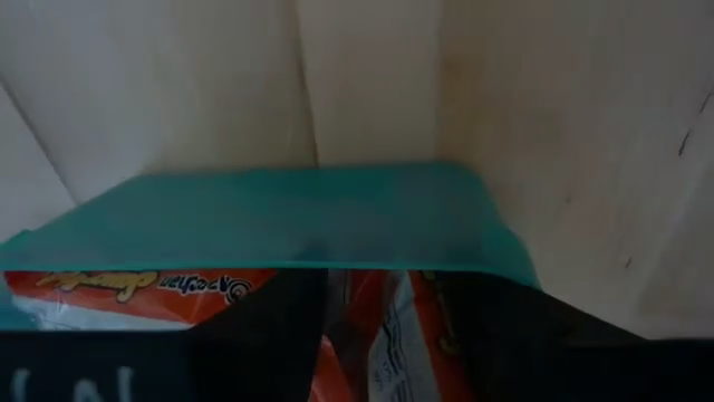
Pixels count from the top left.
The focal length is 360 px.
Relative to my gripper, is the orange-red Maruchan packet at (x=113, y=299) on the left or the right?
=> Left
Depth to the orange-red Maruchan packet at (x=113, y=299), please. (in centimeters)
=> 10.5 cm
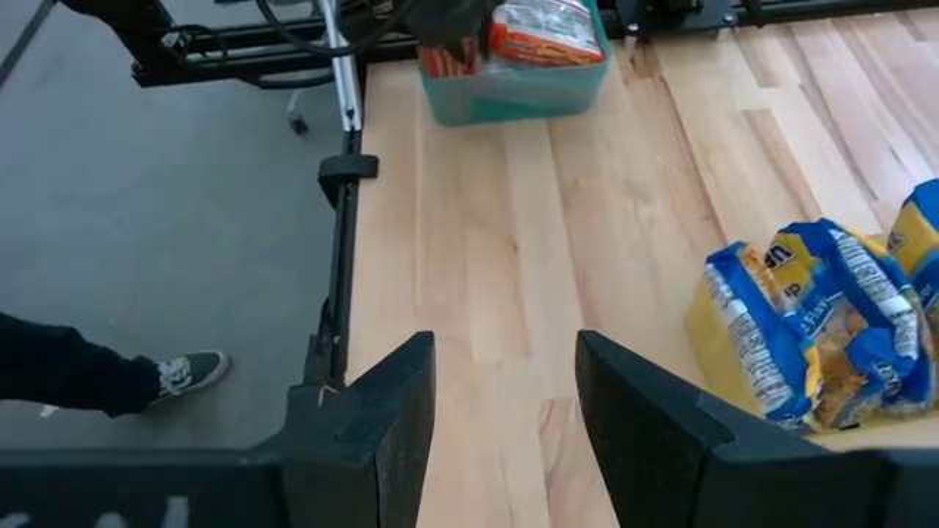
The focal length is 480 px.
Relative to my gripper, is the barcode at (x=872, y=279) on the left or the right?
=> Right
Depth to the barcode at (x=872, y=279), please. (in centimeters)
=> 26.4 cm
